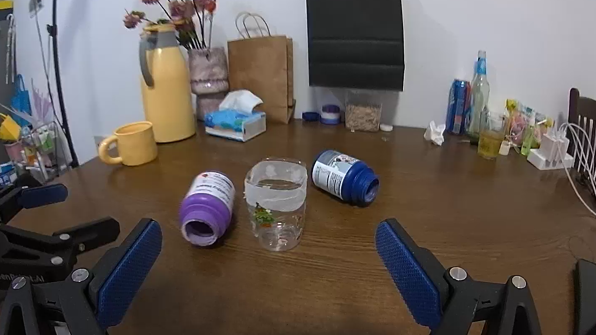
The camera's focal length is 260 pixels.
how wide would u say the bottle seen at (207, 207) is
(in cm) Probably around 6 centimetres.
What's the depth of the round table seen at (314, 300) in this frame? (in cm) About 21 centimetres from the camera.
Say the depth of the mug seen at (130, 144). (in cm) The depth is 49 centimetres.
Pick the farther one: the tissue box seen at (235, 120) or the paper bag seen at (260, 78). It's the paper bag.
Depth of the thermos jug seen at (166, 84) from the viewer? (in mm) Roughly 594 millimetres from the viewpoint.
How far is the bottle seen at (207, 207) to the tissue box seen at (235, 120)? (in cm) Approximately 37 centimetres.
